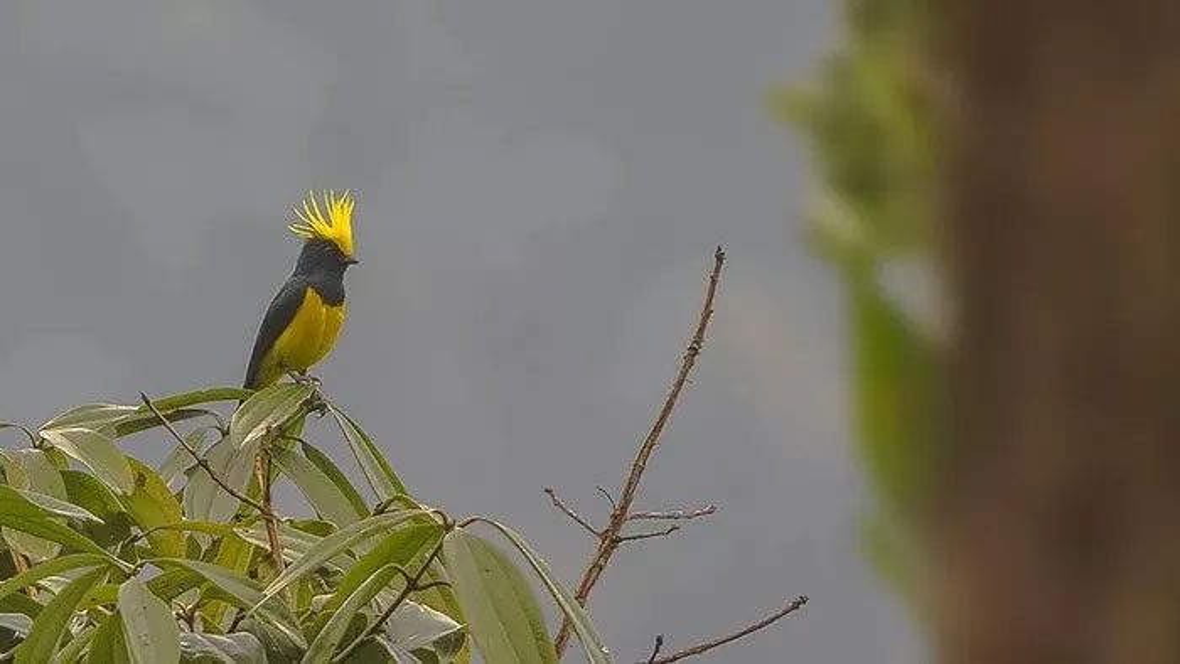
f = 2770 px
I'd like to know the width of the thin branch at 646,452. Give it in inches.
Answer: 0.4 inches
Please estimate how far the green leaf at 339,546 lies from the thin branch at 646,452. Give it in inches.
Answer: 12.1 inches
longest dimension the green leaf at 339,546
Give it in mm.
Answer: 138 millimeters
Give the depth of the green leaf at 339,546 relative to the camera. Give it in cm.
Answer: 221.8 centimeters
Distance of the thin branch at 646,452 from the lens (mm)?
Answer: 2386 millimeters
